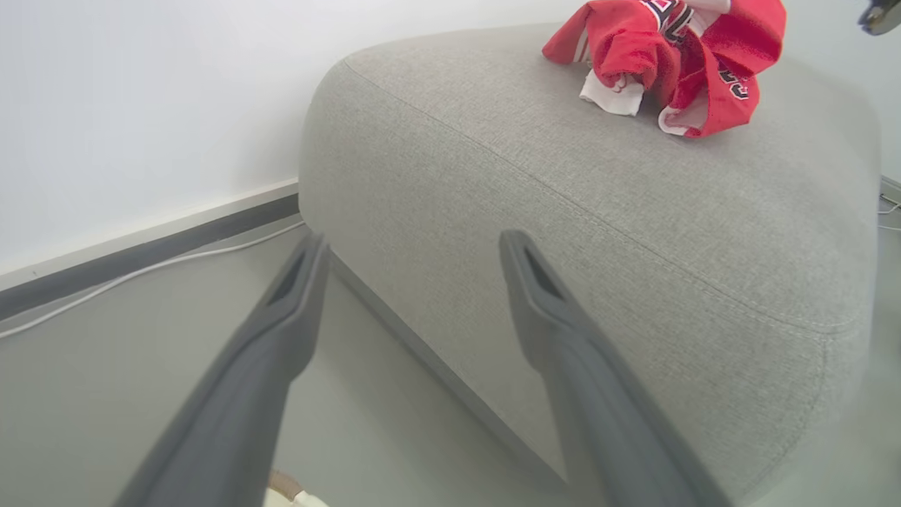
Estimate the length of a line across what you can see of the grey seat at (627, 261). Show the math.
Real size: about 55.1 cm
Endpoints: (301, 211), (873, 300)
Apparent size = sqrt((873 - 301)^2 + (300 - 211)^2) = 579 px
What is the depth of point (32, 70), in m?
0.411
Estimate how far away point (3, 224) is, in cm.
47.1
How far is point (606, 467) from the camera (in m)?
0.059
